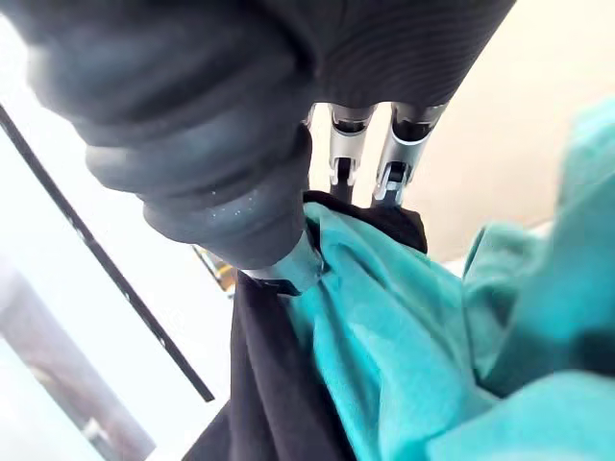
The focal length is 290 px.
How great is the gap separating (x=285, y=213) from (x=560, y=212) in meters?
0.073

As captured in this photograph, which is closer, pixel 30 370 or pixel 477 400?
pixel 477 400

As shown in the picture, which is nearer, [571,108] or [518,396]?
[518,396]

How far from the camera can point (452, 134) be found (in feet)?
0.615

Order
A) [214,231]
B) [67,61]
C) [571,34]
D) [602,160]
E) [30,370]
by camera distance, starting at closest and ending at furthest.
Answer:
[67,61] < [214,231] < [602,160] < [571,34] < [30,370]

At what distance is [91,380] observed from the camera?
0.981ft

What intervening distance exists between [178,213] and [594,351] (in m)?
0.096

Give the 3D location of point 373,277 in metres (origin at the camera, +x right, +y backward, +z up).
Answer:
(0.021, -0.085, -0.011)

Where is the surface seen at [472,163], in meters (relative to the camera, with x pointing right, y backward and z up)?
(0.110, -0.186, 0.050)

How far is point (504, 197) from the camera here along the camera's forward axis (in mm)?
187

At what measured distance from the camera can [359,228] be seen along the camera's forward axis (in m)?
0.092

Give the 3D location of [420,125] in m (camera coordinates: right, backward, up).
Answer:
(0.040, -0.098, 0.039)

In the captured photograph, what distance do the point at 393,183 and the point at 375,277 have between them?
0.170 feet

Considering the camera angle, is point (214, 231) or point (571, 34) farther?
point (571, 34)

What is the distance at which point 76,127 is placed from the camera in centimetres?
4.2

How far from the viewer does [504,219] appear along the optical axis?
19.2cm

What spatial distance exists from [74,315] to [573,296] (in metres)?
0.384

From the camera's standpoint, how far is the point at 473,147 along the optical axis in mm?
184

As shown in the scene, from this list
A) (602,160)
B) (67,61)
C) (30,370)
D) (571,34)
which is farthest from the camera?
(30,370)

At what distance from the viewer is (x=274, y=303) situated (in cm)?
8.7

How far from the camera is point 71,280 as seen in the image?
0.951ft

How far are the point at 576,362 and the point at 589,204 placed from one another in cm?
3.9

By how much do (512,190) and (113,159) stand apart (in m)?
0.216
